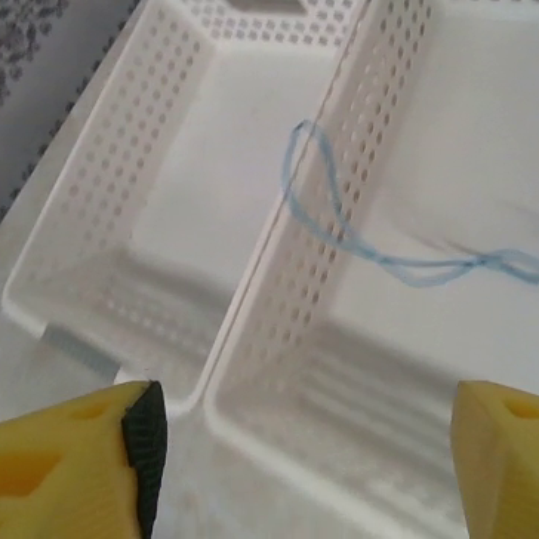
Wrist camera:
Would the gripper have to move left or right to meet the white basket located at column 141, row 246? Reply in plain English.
Left.

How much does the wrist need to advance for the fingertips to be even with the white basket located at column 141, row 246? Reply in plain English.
360 millimeters in the pointing direction.

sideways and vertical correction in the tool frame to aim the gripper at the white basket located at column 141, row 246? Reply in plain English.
It's 138 millimeters left and 188 millimeters down.

